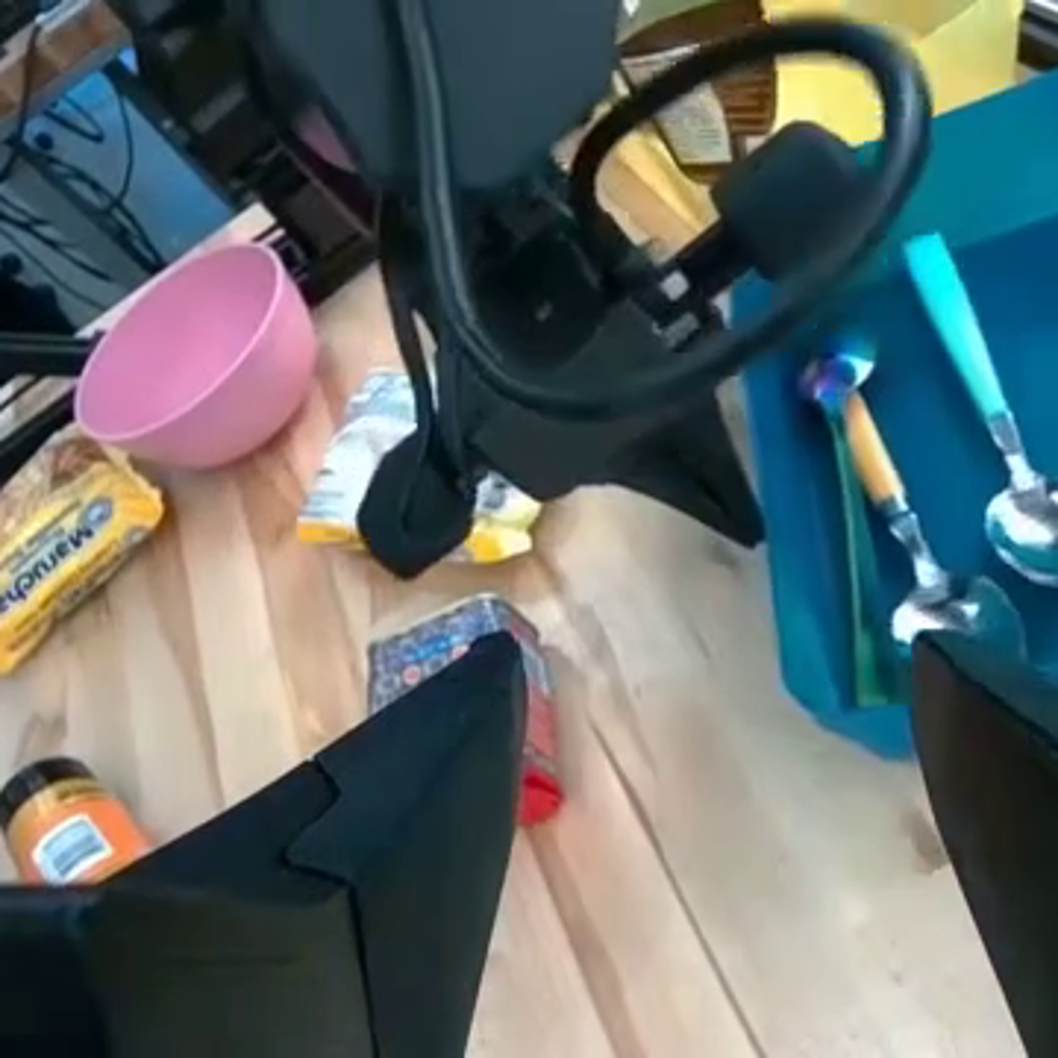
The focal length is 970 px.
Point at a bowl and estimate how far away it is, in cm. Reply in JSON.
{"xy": [171, 380], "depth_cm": 60.0}
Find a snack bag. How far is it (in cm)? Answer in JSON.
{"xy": [380, 412], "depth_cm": 47.4}
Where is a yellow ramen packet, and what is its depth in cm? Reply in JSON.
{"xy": [74, 512], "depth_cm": 56.3}
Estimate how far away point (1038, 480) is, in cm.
35.9
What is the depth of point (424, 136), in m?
0.18
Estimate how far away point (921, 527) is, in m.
0.38
